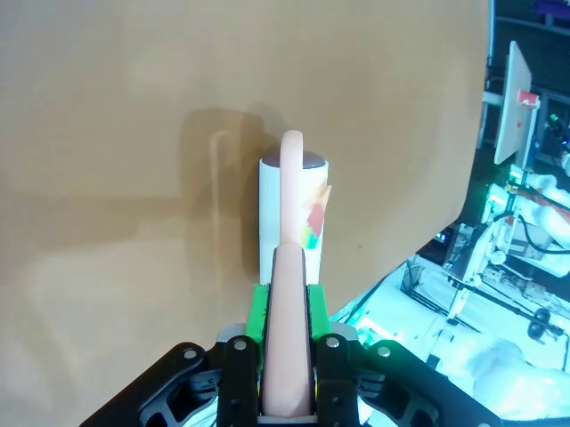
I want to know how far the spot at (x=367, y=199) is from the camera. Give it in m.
The camera is 0.331 metres from the spot at (x=367, y=199).

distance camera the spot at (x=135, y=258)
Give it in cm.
It's about 17.0 centimetres away.

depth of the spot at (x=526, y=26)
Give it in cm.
Depth: 273.7 centimetres.

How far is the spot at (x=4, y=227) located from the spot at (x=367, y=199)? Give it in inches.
About 12.3 inches.

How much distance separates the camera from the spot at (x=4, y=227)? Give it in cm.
Depth: 11.1 centimetres.

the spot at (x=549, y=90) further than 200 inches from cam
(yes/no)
No

